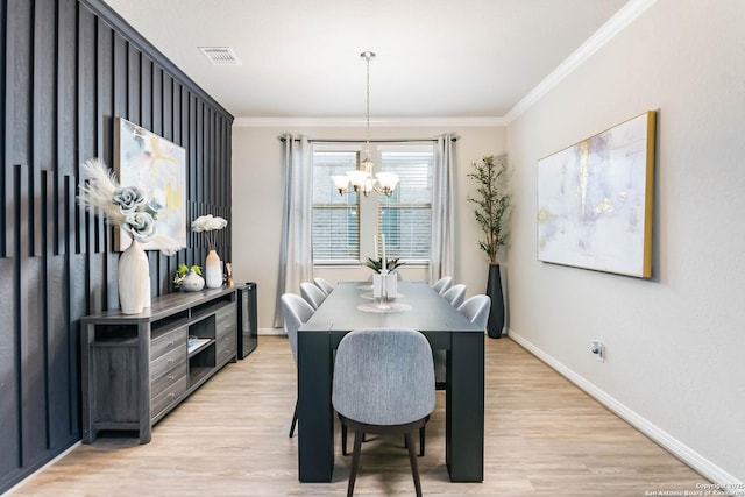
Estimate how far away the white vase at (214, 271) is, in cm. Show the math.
Endpoints: (213, 249), (213, 289)
Actual span ≈ 38.6 cm
Apparent span = 289 - 249 = 40 px
Focal length ≈ 400 px
Depth = focal length · actual span / apparent span = 400 · 38.6 / 40 = 386.0 cm
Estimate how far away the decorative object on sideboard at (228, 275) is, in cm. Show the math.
Endpoints: (227, 262), (228, 287)
Actual span ≈ 25.8 cm
Apparent span = √((228 - 227)² + (287 - 262)²) = 25 px
Depth = focal length · actual span / apparent span = 400 · 25.8 / 25 = 412.8 cm
